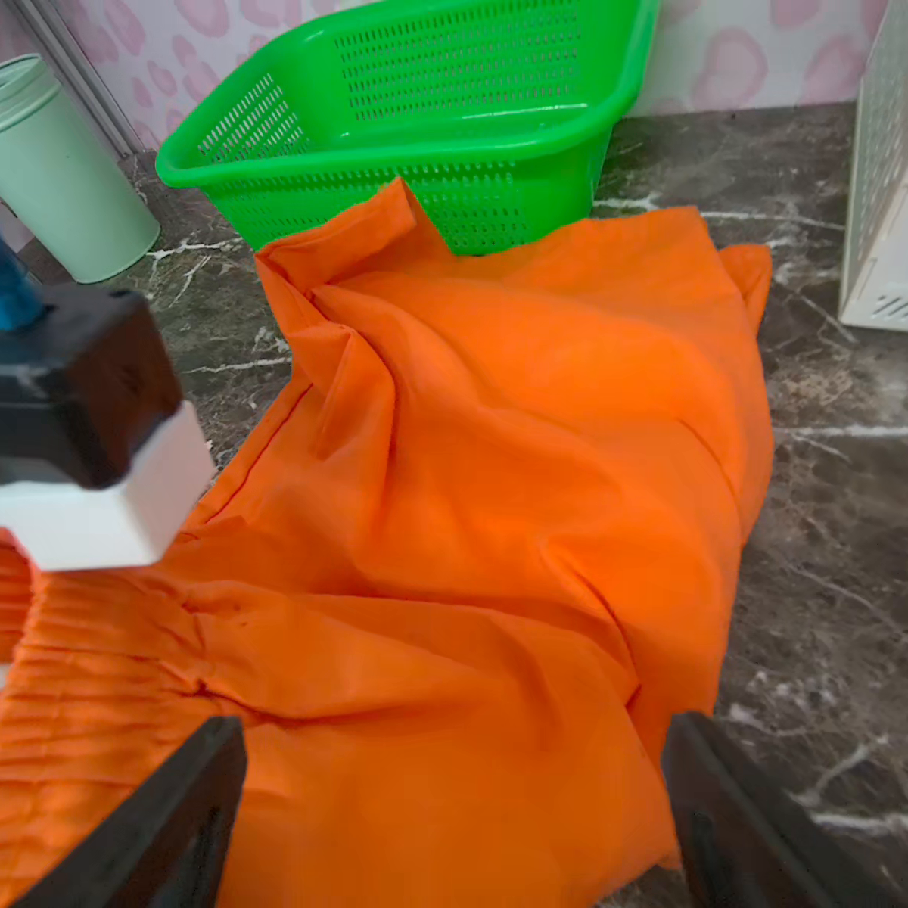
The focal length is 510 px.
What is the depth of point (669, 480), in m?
0.202
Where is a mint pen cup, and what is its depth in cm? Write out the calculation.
Location: (21, 134)
Endpoints: (10, 207), (95, 136)
Span in pixels = √((95 − 10)² + (207 − 136)²) = 111 px
True span ≈ 9.9 cm
Depth = focal length × true span ÷ span in pixels = 510 × 9.9 ÷ 111 = 45.5 cm
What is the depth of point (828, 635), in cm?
20.9
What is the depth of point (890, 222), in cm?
23.9
